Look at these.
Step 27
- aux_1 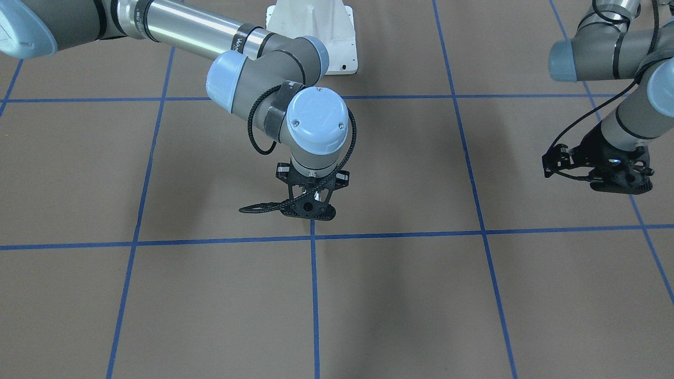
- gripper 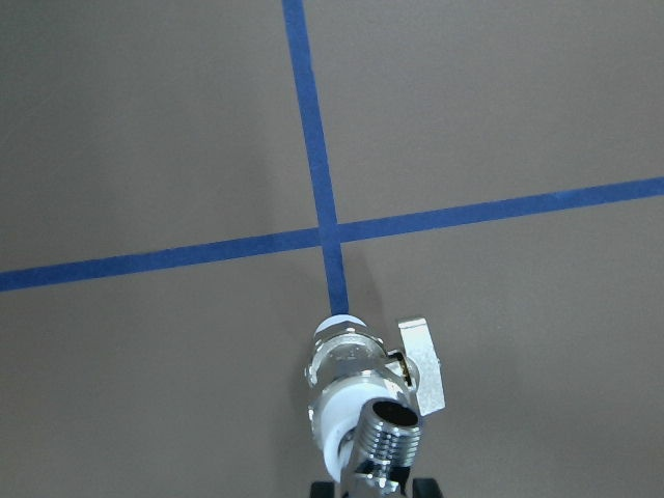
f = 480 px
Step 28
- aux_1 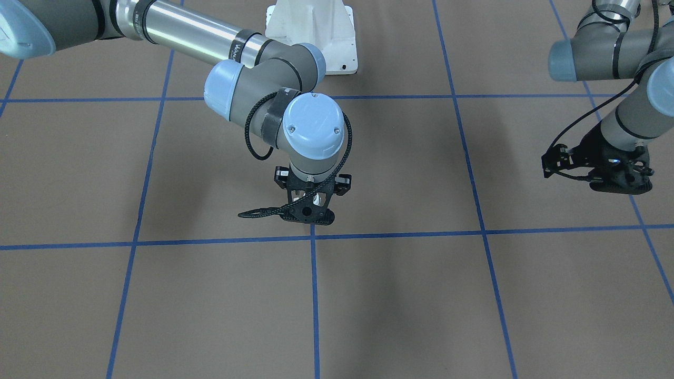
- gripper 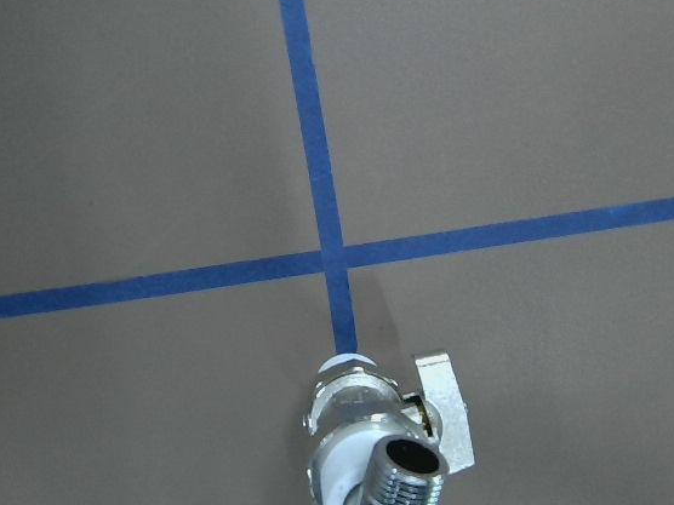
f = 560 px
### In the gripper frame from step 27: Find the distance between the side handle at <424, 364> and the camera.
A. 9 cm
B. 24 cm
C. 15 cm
B

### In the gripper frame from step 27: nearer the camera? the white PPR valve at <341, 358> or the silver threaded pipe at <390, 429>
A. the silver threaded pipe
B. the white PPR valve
A

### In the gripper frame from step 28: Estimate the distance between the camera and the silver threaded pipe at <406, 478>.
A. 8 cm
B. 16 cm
B

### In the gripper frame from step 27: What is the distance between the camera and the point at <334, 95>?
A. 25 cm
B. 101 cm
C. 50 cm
A

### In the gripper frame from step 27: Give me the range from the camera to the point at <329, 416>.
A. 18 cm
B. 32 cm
A

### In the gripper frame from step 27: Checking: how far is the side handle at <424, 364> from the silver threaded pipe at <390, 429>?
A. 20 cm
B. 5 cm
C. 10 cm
C

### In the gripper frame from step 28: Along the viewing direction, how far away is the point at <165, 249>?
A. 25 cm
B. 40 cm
A

